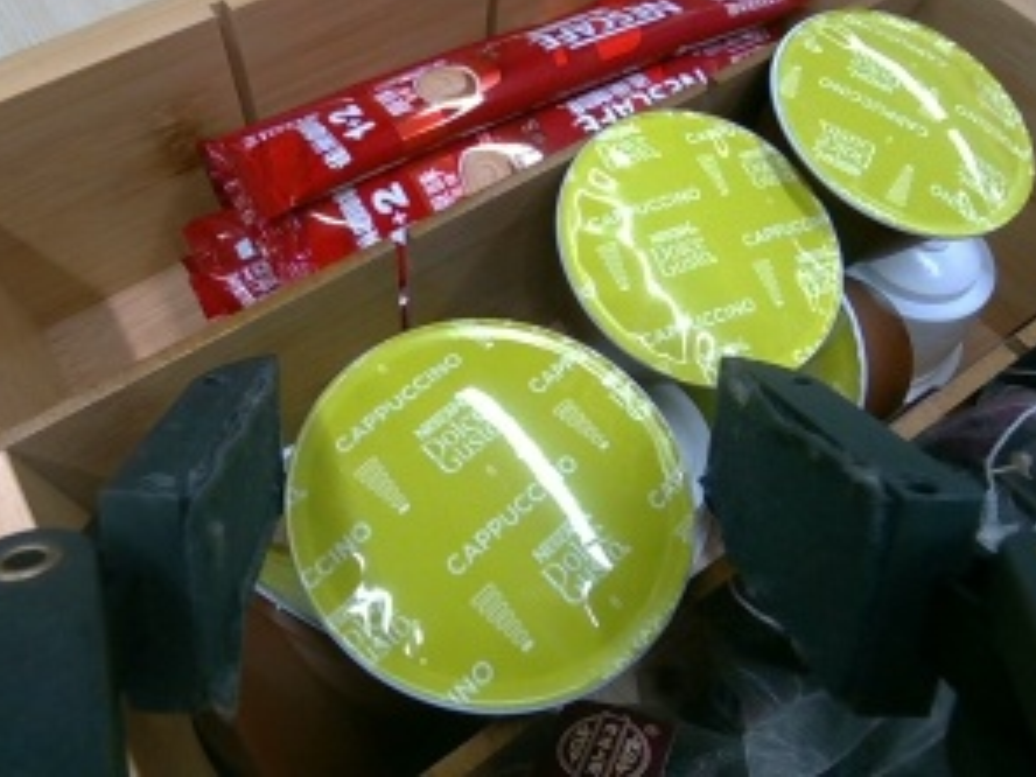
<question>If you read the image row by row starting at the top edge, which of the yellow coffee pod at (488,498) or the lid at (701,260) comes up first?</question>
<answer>The lid.</answer>
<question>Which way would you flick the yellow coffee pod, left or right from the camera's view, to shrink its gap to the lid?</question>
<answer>Right.</answer>
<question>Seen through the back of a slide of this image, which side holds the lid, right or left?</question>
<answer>Left.</answer>
